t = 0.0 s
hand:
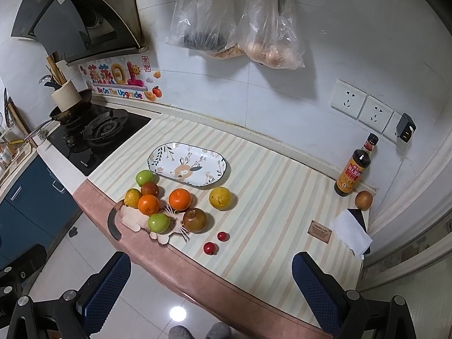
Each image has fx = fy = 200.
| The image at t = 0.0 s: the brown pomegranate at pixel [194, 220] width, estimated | 6.6 cm |
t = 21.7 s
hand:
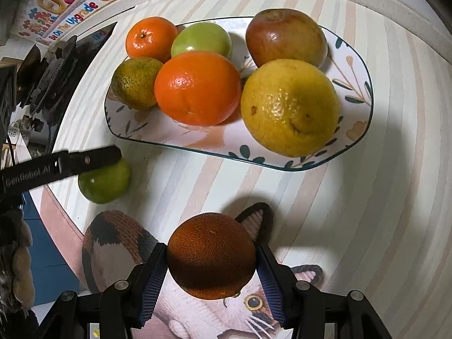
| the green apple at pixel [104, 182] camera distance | 16.4 cm |
